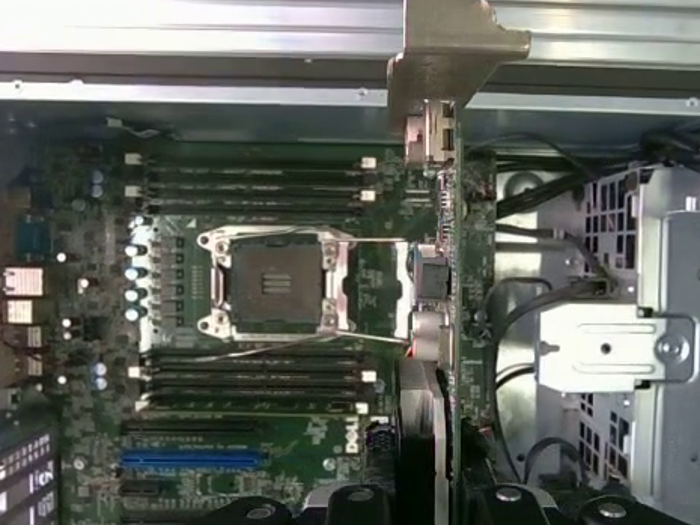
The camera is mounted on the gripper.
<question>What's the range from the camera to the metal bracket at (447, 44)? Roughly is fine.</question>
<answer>I'd say 114 millimetres.</answer>
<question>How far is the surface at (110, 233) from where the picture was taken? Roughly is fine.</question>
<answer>Roughly 398 millimetres.</answer>
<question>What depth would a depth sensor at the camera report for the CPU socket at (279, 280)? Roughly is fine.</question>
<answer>Depth: 392 millimetres.</answer>
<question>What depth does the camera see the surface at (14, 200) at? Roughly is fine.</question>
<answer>Close to 376 millimetres.</answer>
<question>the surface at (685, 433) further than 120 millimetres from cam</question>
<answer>Yes.</answer>
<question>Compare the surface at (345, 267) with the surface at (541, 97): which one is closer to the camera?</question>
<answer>That's the surface at (541, 97).</answer>
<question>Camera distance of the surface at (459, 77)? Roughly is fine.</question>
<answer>It's 127 millimetres away.</answer>
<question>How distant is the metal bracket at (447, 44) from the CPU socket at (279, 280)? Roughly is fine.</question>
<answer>The distance is about 290 millimetres.</answer>
